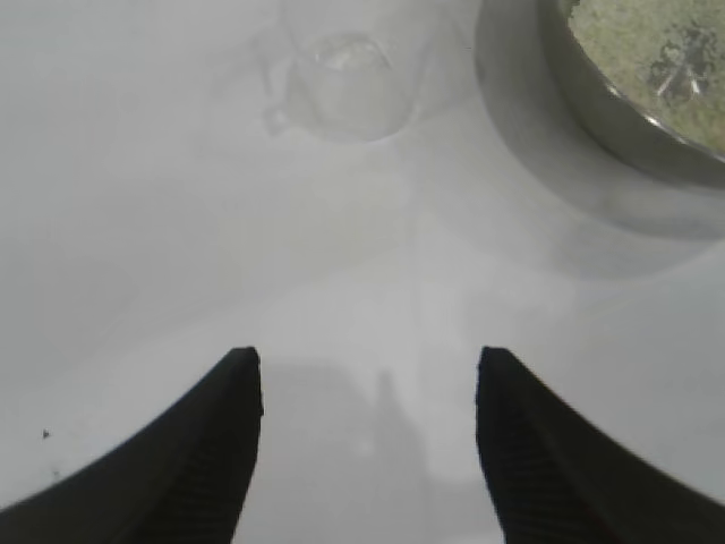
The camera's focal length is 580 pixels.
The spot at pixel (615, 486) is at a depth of 7 cm.
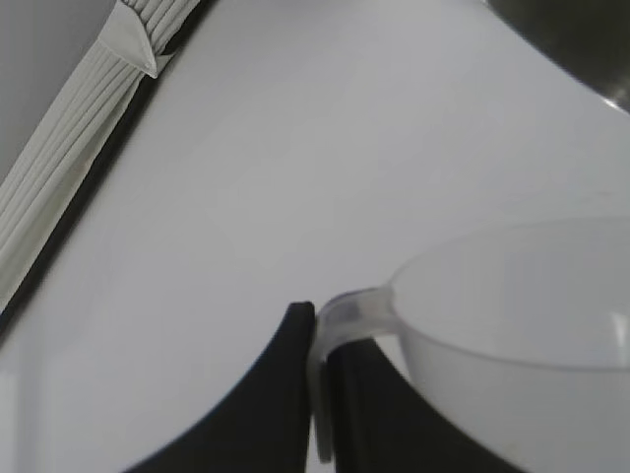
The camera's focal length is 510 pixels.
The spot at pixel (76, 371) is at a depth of 57 cm.
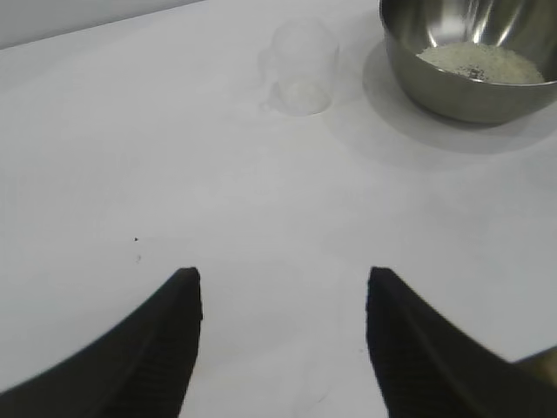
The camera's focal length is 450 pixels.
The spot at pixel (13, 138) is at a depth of 48 cm.
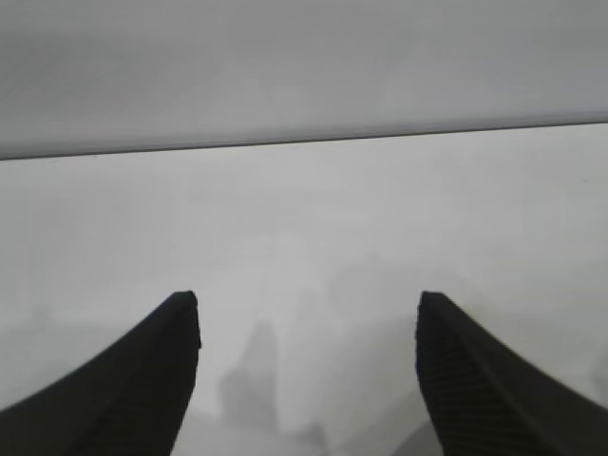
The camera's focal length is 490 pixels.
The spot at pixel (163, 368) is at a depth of 10 cm.
